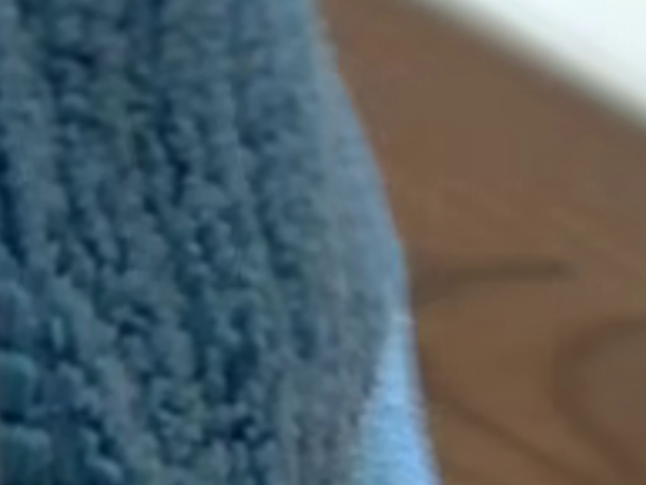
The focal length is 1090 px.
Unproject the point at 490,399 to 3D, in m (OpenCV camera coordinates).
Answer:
(0.055, 0.054, 0.389)

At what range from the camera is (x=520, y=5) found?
399 millimetres

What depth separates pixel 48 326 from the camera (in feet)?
0.223

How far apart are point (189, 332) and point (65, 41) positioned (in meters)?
0.022

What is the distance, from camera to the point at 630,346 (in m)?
0.442

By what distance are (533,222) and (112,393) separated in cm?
35.4

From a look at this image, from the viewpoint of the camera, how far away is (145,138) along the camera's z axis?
0.076m

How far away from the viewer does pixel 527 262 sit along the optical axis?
0.406 metres

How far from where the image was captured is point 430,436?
36.8 cm

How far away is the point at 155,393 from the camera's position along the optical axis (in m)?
0.071

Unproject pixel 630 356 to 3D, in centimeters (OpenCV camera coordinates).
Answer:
(11.5, 4.4, 44.1)

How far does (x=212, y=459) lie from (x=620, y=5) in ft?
1.193

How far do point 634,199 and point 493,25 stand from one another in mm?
97

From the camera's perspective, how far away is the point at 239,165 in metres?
0.080

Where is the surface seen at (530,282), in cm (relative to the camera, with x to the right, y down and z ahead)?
(7.2, 1.4, 40.7)

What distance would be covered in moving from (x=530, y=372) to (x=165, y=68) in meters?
0.341

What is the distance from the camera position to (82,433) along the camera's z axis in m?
0.066
